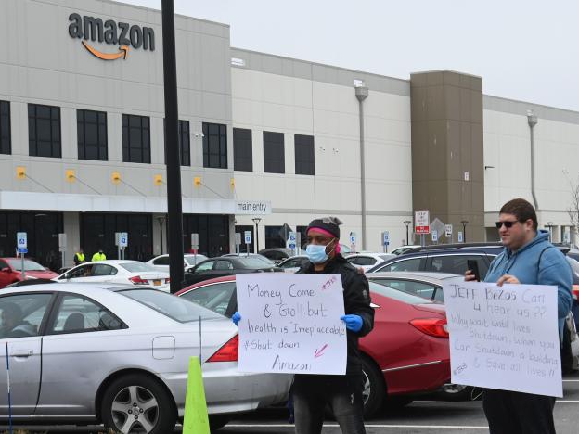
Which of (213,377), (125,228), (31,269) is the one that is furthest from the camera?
(125,228)

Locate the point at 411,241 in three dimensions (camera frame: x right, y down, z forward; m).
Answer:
(8.58, 1.73, 74.34)

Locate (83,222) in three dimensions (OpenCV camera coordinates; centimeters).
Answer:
(-1033, 26, 5275)

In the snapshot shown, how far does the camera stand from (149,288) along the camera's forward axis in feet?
32.7

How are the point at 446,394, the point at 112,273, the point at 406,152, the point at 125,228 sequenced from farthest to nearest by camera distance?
the point at 406,152 > the point at 125,228 > the point at 112,273 > the point at 446,394

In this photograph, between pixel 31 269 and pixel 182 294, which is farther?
pixel 31 269

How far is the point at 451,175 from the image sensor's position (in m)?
73.2

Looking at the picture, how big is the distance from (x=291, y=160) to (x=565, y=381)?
52.5 metres

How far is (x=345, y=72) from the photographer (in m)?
69.7

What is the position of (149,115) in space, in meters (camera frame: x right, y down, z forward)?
(-7.42, -5.40, 55.84)

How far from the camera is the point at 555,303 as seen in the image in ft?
18.1

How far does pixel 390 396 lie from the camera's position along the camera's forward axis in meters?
10.3

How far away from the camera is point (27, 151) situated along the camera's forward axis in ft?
162

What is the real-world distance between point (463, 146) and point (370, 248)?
36.1 feet

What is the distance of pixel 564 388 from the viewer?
1262 centimetres

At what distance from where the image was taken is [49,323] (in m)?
9.27

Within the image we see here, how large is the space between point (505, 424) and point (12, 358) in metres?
4.96

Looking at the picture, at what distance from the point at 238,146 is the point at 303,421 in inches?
2198

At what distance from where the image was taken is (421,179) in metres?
74.4

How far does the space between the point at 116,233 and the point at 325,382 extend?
46.0m

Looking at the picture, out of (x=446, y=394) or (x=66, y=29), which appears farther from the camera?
(x=66, y=29)

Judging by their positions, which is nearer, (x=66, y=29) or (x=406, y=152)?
(x=66, y=29)

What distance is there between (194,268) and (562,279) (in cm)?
2755
